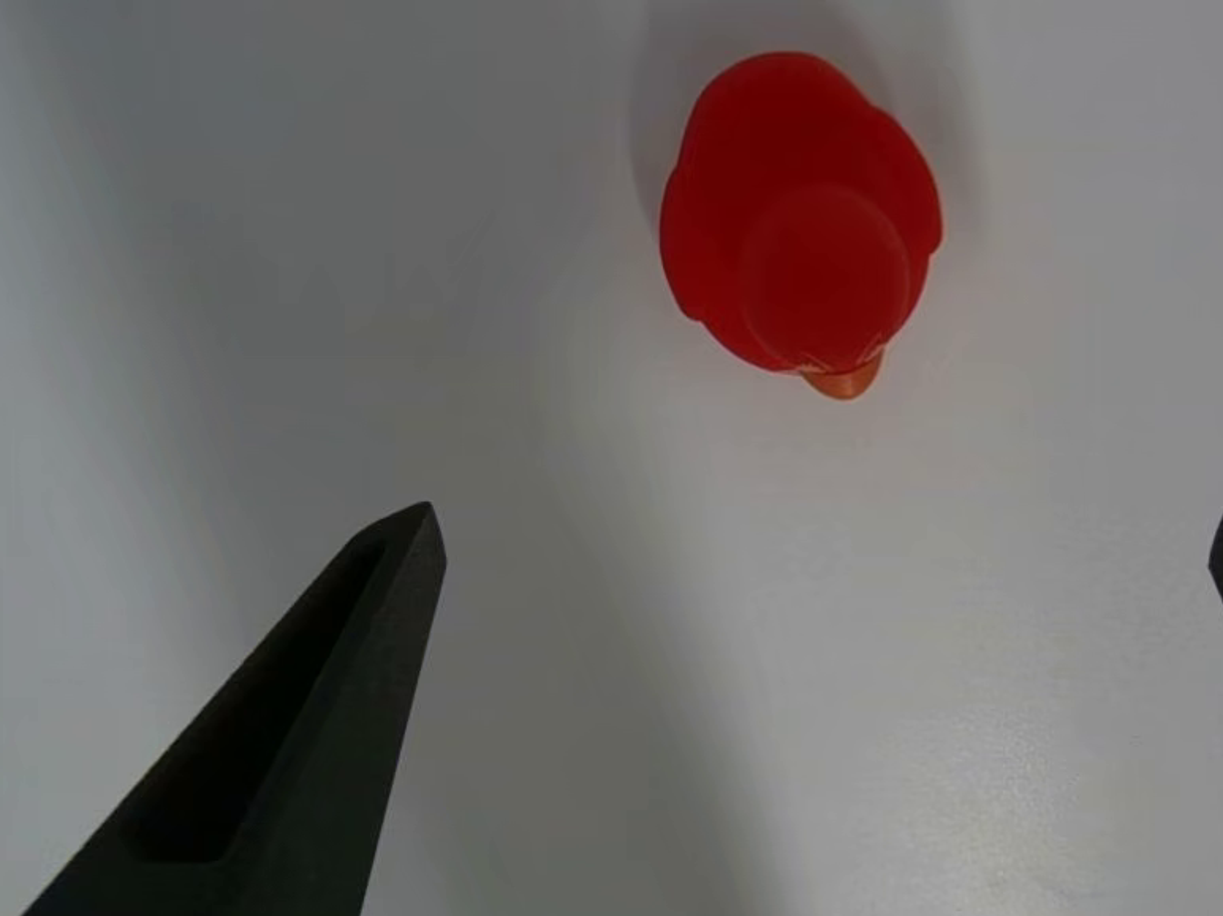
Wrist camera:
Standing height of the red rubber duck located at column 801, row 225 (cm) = 4.5
